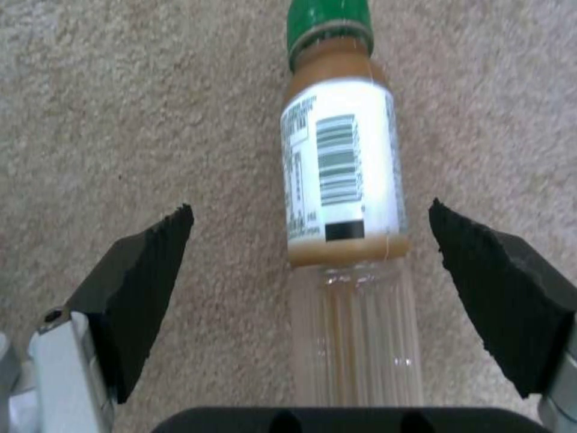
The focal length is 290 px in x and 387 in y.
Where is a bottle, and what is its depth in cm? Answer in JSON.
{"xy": [355, 341], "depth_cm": 10.5}
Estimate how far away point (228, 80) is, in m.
0.159
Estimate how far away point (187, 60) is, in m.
0.159
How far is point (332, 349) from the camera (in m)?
0.108
